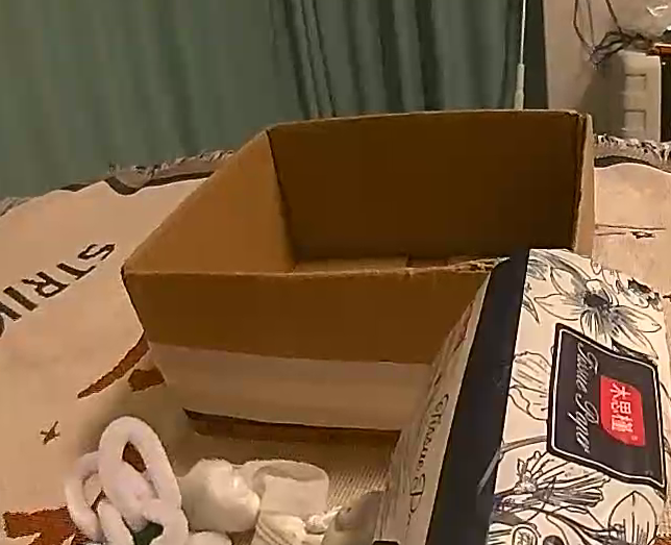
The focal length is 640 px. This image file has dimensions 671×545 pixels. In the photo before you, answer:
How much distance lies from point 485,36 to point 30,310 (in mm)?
1905

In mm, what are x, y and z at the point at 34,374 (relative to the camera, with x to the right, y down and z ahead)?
(-232, 64, 447)

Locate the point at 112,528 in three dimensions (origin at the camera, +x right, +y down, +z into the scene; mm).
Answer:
(-100, 101, 247)

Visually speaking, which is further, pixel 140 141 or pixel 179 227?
pixel 140 141

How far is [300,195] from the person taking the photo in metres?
0.448

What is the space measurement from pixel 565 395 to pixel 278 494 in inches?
6.97

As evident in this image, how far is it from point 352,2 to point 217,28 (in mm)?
546

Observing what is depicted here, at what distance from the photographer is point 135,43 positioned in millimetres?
1510

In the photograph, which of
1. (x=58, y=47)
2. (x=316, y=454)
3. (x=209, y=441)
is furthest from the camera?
(x=58, y=47)

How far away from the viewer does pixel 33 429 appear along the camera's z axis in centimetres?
38.7

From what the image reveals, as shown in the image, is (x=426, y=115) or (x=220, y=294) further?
(x=426, y=115)

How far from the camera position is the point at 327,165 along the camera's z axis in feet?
1.407

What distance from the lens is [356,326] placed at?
0.261 meters

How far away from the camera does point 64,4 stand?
49.97 inches

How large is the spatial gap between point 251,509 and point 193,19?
5.654ft

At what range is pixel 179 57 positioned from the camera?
168.3 centimetres

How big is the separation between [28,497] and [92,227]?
0.400 metres

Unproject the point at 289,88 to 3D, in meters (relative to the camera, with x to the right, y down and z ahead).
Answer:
(-0.191, -0.663, 2.262)

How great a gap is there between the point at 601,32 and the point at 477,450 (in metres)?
2.111

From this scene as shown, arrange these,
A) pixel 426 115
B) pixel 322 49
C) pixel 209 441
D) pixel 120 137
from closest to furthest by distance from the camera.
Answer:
pixel 209 441
pixel 426 115
pixel 120 137
pixel 322 49

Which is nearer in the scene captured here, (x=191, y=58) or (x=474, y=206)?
(x=474, y=206)

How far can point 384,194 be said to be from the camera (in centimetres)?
42.6

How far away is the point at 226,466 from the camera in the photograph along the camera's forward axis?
0.255 metres
